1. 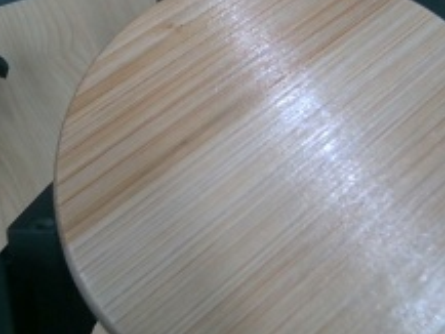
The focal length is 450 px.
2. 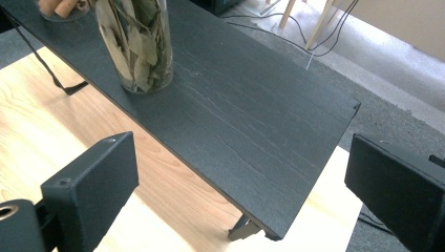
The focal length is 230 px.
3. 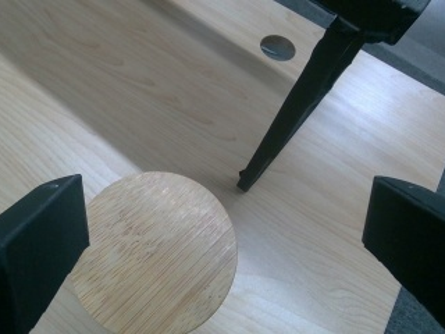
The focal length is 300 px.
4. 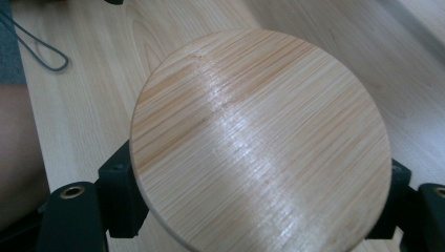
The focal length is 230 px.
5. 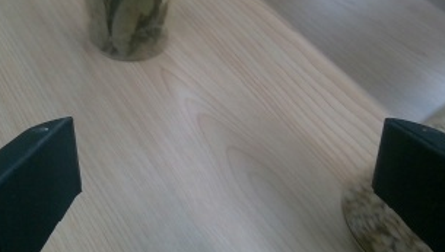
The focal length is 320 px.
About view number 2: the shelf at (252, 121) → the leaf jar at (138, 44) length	141mm.
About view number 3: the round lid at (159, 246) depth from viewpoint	123mm.
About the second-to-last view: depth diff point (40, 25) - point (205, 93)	209mm.
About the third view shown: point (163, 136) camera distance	337mm.
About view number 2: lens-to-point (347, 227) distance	429mm.
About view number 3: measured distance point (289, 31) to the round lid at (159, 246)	420mm.
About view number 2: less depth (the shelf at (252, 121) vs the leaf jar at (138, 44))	The leaf jar.
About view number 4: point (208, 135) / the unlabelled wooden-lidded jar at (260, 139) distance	15mm.
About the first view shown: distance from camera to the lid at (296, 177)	68mm.
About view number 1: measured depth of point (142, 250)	64mm.
